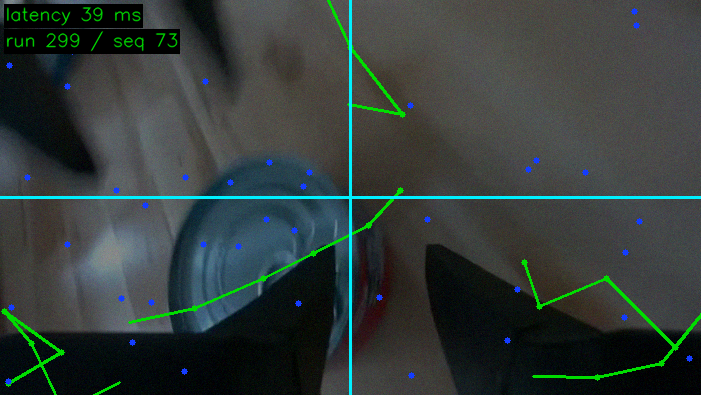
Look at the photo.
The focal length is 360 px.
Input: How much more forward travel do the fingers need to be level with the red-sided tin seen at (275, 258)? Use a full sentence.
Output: Measured along the approach axis, the fingertips are short of the red-sided tin seen at (275, 258) by 1.3 cm.
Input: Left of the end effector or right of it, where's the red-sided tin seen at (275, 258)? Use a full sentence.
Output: In this image, the red-sided tin seen at (275, 258) sits on the gripper's left.
